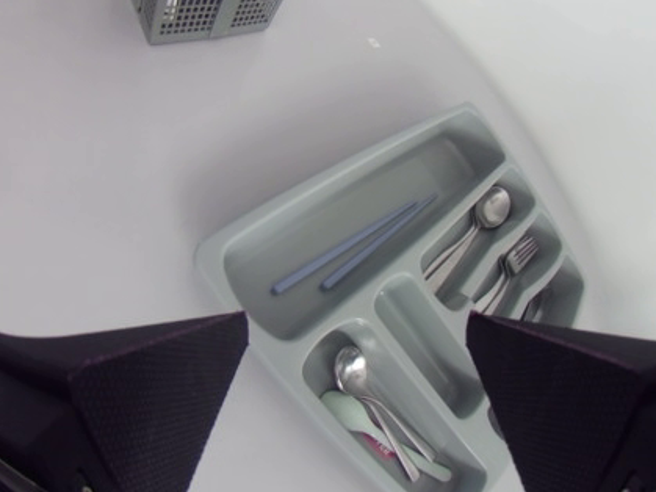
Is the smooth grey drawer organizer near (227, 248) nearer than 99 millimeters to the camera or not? no
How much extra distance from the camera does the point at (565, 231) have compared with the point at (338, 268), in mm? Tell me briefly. Just about 234 millimeters.
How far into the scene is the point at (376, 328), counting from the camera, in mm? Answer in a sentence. That's 229 millimeters.
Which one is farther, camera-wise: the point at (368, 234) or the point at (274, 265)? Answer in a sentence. It's the point at (368, 234).
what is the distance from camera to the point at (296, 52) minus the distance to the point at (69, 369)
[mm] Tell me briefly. Estimated 321 millimeters.
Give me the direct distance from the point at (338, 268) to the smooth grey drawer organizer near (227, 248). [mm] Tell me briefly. Roughly 97 millimeters.
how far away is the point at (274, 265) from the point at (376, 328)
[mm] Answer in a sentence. It comes to 86 millimeters.
